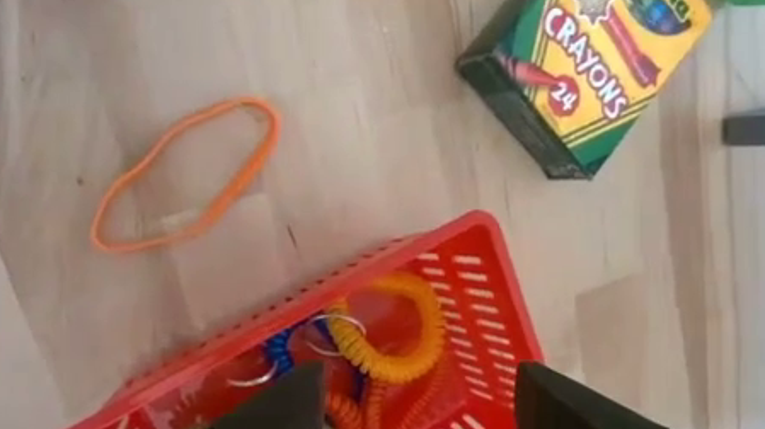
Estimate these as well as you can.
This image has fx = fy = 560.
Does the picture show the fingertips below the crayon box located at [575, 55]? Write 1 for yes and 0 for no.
1
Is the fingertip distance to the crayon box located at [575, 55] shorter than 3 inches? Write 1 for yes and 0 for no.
0
